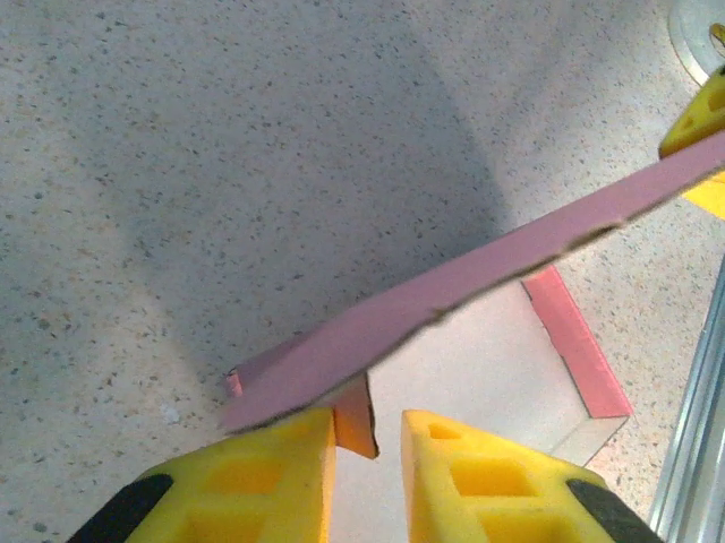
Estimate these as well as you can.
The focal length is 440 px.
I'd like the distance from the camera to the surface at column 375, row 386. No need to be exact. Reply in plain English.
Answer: Estimated at 244 millimetres.
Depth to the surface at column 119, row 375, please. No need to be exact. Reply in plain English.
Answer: The surface at column 119, row 375 sits about 205 millimetres away.
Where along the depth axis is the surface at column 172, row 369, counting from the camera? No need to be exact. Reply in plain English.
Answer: Somewhere near 213 millimetres.
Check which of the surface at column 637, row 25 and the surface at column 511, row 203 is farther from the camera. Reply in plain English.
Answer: Looks like the surface at column 637, row 25.
